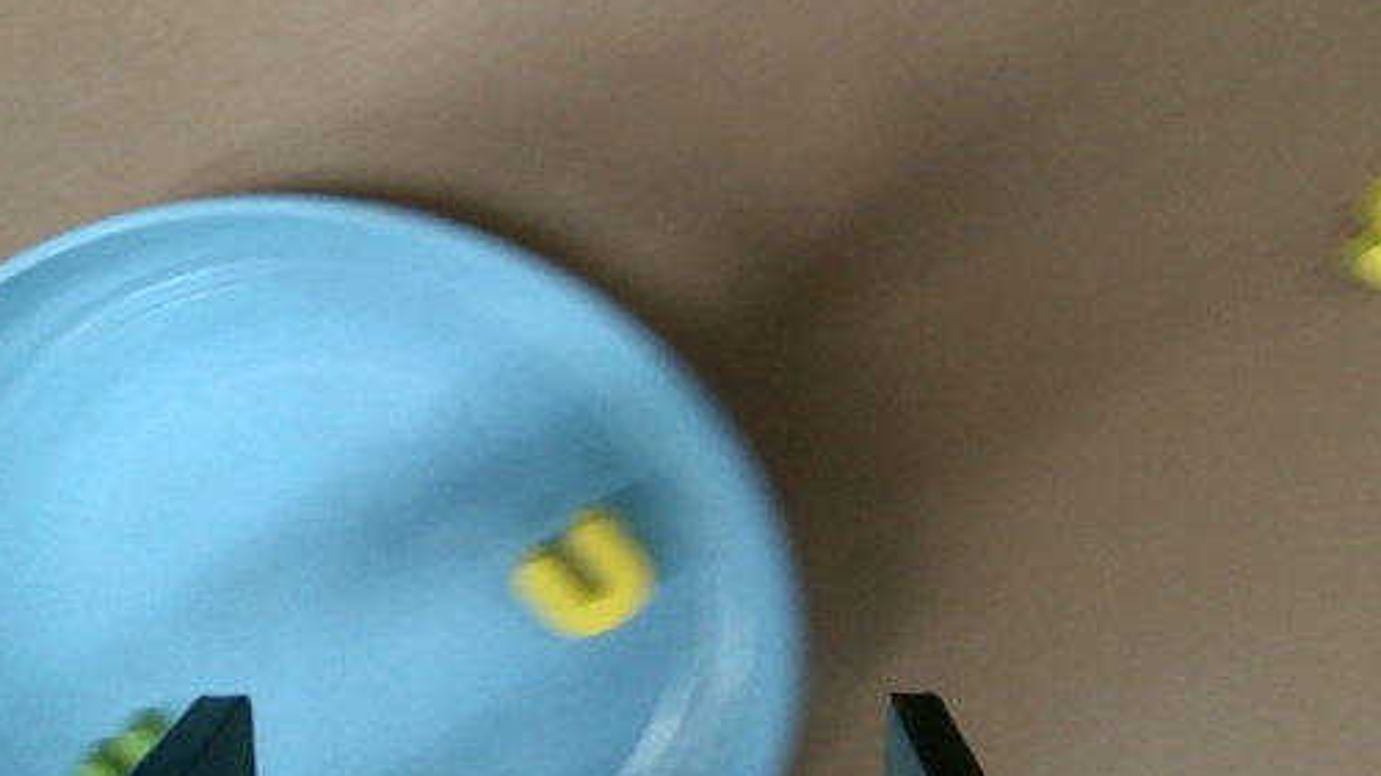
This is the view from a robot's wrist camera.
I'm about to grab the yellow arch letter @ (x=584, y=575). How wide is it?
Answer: 1.1 inches
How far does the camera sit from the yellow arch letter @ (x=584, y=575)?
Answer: 9.0 inches
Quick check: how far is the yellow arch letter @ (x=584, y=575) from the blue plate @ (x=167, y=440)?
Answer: 3.6 inches
